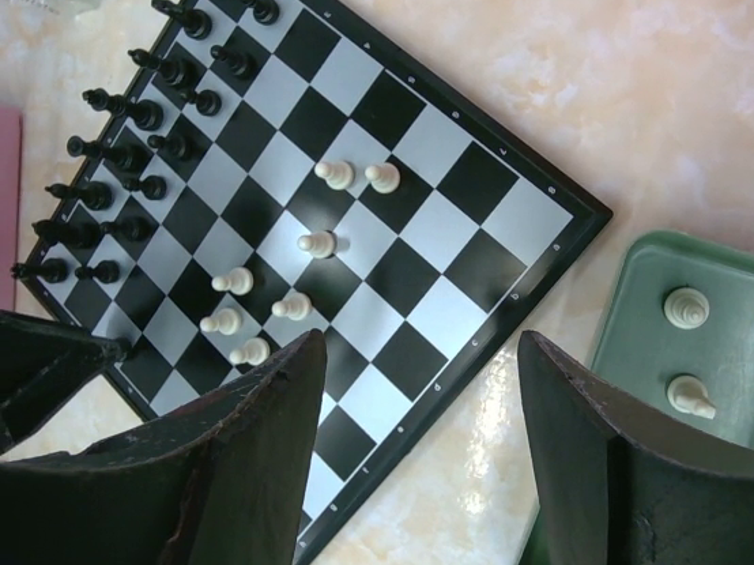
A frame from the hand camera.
Prompt: In a left-right flipped copy of this image, is the gripper to the right or left of the pale pawn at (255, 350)?
Response: left

Prompt: Say the pale pawn is blown leftward. Does it drift toward the middle or the edge of the image?
Response: the edge

